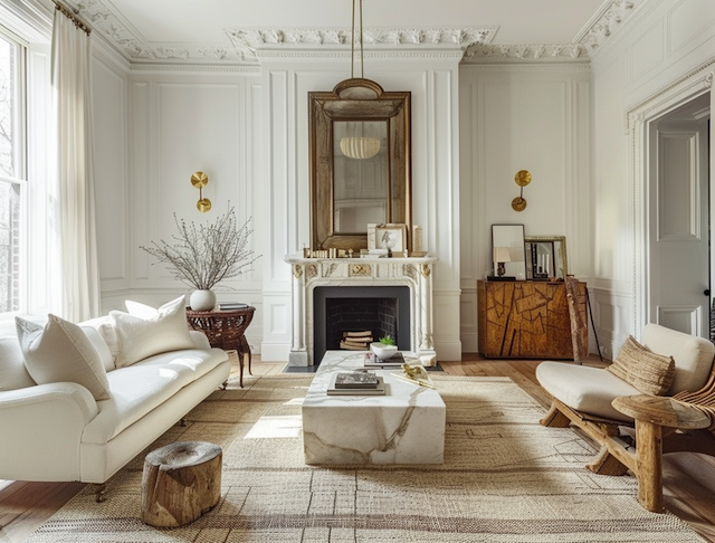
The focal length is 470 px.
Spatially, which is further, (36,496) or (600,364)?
(600,364)

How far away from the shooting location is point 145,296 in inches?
214

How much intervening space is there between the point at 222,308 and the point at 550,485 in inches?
117

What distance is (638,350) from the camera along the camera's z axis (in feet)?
8.74

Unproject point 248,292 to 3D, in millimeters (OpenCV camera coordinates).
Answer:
(-1281, 243, 5508)

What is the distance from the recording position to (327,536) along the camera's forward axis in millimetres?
1818

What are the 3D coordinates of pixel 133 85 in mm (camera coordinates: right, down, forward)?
(-2585, -2146, 5406)

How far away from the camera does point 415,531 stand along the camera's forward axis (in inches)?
72.7

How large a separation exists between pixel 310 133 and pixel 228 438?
3305mm

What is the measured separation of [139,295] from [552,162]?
5.02 metres

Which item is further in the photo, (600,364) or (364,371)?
(600,364)

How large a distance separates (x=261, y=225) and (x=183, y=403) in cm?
295

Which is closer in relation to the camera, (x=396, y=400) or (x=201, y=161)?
(x=396, y=400)

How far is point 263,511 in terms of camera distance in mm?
2006

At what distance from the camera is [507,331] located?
5043 mm

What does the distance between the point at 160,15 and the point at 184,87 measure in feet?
3.23

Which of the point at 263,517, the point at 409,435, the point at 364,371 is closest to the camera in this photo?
the point at 263,517

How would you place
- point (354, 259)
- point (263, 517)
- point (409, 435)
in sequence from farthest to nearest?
point (354, 259)
point (409, 435)
point (263, 517)

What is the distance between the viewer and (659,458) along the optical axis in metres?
2.03

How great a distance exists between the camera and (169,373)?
282 centimetres

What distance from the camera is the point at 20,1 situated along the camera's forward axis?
12.1 feet

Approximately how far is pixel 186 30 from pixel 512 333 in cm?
467

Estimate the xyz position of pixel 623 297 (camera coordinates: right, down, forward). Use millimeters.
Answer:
(2708, 267, 4762)
